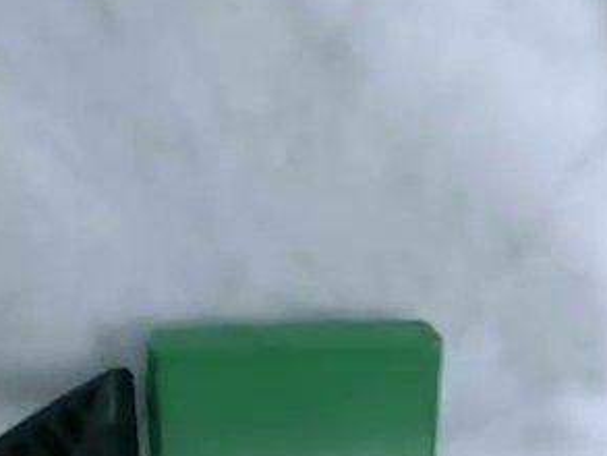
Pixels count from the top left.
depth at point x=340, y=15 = 12 cm.
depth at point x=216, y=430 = 12 cm.
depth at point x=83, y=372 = 12 cm.
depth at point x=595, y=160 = 13 cm.
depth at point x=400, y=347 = 12 cm.
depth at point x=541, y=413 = 13 cm.
